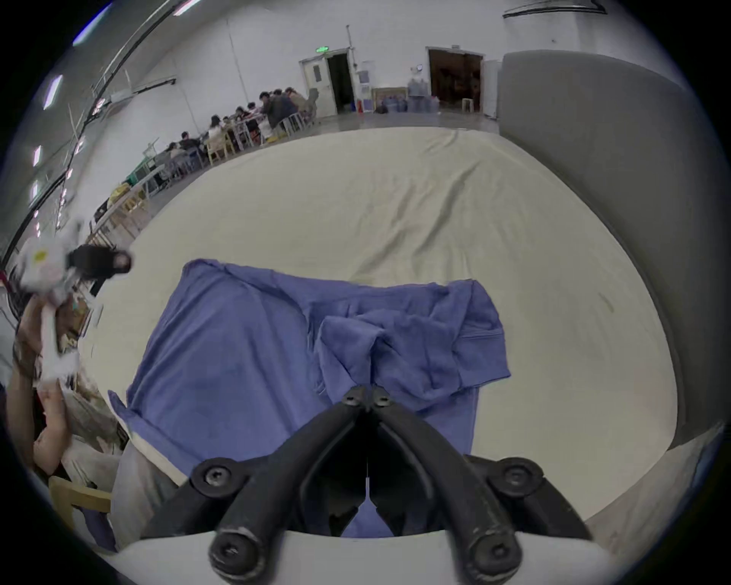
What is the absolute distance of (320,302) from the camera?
11.21 inches

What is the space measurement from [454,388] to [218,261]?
491 mm

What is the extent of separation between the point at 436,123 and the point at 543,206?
4.548 meters

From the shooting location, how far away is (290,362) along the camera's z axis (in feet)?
0.827

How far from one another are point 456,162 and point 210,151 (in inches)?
228.14

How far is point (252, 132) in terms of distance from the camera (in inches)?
145.94

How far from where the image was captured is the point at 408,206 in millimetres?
423

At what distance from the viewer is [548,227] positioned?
1.130 ft

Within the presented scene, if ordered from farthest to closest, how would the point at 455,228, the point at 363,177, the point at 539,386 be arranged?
1. the point at 363,177
2. the point at 455,228
3. the point at 539,386

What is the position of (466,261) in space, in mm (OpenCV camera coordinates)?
(159, -50, 315)

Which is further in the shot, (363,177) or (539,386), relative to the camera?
(363,177)

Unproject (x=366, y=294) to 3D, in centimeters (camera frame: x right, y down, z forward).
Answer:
(0.2, 0.3, 28.7)

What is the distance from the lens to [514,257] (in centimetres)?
30.8

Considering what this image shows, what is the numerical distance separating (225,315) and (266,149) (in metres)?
1.244

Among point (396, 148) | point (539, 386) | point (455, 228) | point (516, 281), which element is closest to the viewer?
point (539, 386)

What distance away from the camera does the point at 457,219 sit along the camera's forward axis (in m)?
0.382

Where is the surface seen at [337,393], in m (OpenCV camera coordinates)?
(-0.027, 0.097, 0.194)

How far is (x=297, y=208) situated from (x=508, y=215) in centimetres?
48.4

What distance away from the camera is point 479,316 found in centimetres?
25.3

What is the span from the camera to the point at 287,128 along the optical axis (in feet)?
12.198

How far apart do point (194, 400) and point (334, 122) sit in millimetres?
6044

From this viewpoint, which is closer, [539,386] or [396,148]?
[539,386]

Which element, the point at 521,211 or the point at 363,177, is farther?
the point at 363,177
